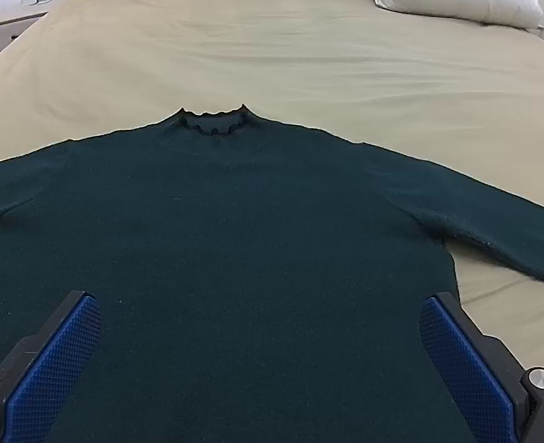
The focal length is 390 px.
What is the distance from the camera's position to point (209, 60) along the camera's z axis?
0.650 m

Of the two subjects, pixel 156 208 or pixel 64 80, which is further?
pixel 64 80

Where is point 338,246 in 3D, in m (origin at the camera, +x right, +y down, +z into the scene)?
(0.054, 0.020, 0.315)

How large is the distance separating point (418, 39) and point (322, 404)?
0.858 m

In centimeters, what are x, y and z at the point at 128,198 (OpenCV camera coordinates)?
(-13.3, -2.0, 34.6)

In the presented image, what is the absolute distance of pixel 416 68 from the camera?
2.173ft

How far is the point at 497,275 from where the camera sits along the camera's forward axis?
1.025 feet

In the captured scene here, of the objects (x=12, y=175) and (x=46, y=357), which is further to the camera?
(x=12, y=175)

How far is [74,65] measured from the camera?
63.6 cm

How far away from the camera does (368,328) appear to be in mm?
260

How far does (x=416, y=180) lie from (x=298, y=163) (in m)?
0.121

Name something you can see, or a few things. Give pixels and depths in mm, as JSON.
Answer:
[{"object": "tan bed sheet", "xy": [246, 50], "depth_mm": 689}]

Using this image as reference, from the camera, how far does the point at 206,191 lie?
35.7 cm

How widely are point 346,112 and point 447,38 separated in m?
0.551

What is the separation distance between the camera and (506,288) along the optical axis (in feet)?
0.985

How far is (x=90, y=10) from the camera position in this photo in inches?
37.77

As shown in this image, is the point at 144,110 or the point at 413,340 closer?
the point at 413,340

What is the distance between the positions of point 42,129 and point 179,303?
365mm
